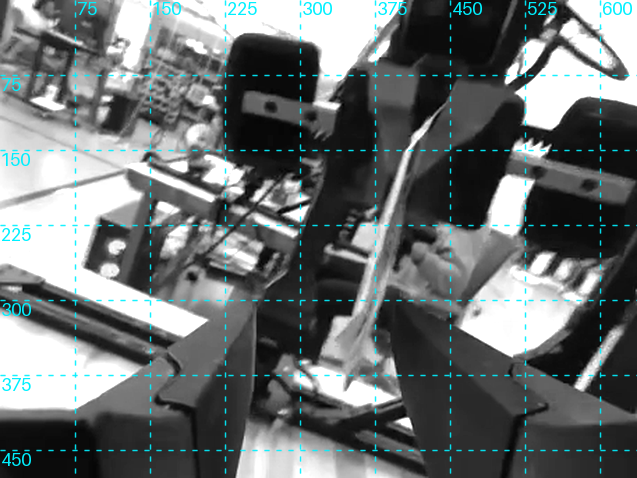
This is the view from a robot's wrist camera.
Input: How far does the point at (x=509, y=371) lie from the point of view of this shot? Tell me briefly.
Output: Around 7.1 cm.
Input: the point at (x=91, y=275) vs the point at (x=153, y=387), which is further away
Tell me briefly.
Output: Farther: the point at (x=91, y=275)
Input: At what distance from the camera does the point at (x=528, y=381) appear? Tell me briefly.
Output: About 6.9 cm from the camera.
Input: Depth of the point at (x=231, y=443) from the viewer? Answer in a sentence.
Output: It's roughly 7.7 cm from the lens.
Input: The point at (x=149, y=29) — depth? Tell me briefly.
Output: Roughly 463.3 cm from the viewpoint.
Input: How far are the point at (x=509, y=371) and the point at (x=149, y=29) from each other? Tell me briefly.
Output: Looks like 537.9 cm.
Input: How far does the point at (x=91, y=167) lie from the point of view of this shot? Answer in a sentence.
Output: It's roughly 420.0 cm from the lens.
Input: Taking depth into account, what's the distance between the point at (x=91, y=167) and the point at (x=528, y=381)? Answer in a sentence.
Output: The distance is about 473.7 cm.
